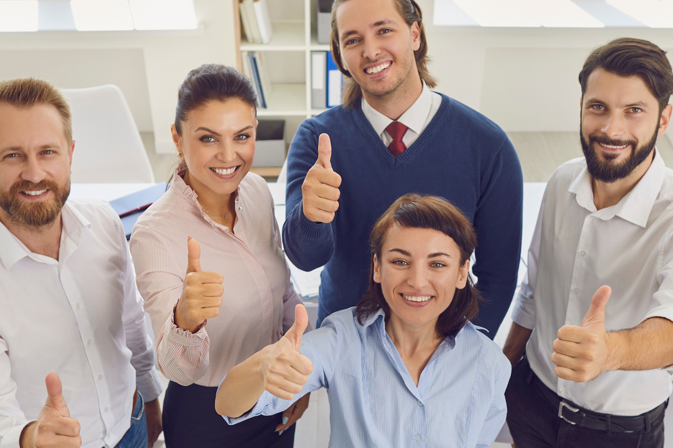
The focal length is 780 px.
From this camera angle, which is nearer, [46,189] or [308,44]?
[46,189]

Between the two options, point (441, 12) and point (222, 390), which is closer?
point (222, 390)

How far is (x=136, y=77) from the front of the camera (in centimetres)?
512

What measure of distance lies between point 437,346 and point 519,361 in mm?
496

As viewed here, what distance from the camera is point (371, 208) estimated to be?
6.25 feet

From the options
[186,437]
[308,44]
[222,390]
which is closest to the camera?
[222,390]

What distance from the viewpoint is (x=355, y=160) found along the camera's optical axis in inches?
74.6

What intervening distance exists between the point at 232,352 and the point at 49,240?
18.3 inches

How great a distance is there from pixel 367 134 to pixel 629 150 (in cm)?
60

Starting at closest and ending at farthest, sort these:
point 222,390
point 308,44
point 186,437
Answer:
1. point 222,390
2. point 186,437
3. point 308,44

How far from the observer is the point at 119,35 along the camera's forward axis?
4.59m

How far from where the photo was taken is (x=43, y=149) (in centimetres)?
161

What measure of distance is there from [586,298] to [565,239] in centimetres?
15

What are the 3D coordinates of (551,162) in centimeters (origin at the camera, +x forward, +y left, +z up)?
(484, -134, 38)

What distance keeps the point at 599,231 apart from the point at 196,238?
0.92m

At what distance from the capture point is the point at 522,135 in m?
5.21

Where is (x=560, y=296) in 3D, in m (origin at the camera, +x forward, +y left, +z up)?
(1.90, -0.55, -0.18)

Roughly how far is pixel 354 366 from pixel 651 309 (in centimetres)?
65

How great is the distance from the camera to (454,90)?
483 centimetres

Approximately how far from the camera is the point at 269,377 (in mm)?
1462

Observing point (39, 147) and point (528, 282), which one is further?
point (528, 282)

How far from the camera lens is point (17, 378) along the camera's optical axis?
64.2 inches

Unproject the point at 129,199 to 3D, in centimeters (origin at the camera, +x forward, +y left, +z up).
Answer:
(291, 77, 9)
